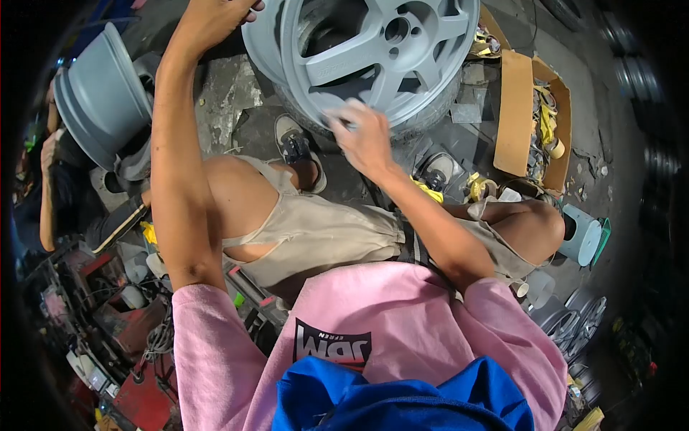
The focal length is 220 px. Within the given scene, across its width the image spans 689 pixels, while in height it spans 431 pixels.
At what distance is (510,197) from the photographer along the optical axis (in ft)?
2.087

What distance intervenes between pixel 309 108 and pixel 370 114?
9.8cm

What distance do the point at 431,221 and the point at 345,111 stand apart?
213mm

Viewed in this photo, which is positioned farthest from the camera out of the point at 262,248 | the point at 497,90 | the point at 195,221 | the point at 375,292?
the point at 497,90

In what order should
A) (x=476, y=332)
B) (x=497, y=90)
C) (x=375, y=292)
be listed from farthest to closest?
(x=497, y=90), (x=375, y=292), (x=476, y=332)

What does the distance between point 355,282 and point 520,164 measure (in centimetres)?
64.4

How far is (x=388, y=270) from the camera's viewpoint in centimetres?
35.1

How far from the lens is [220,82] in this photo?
22.67 inches

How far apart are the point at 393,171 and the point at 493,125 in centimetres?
61.2

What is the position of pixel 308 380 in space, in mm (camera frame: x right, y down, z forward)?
(-36, 133, 151)

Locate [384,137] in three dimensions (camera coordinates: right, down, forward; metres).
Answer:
(0.049, -0.126, 0.301)

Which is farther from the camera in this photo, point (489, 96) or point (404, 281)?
point (489, 96)

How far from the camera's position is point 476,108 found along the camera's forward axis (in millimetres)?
599

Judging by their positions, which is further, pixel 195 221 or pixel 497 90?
pixel 497 90

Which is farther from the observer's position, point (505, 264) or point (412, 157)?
point (412, 157)

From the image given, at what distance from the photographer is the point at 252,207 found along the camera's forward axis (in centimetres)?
25.7

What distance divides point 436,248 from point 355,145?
0.653 feet

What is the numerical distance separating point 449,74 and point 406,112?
0.565 feet

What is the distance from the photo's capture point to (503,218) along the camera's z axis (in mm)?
377

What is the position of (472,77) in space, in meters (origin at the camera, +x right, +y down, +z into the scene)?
(0.443, -0.534, 0.575)

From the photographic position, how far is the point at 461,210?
490 mm

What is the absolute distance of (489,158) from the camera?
2.168ft

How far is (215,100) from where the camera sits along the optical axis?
597 mm
